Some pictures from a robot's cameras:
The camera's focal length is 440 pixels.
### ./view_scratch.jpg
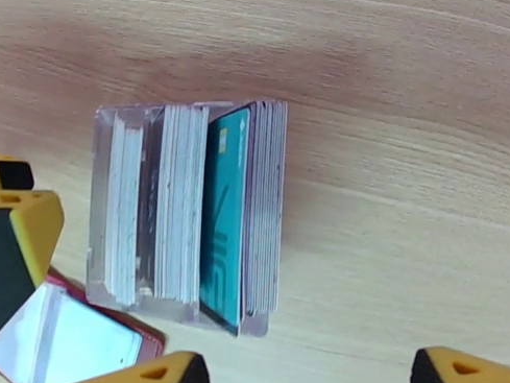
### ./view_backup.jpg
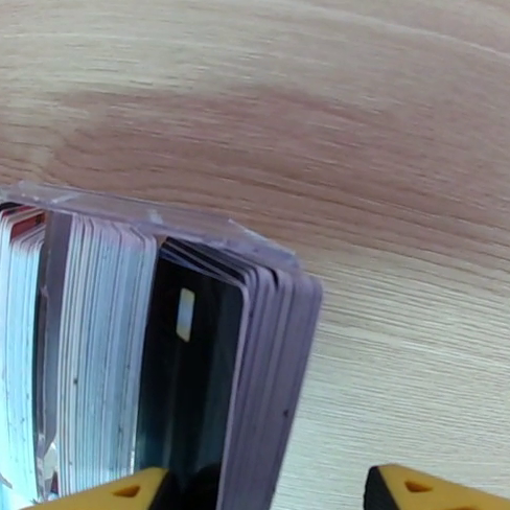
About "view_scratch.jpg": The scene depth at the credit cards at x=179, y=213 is 18cm.
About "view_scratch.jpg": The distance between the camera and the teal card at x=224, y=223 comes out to 18cm.
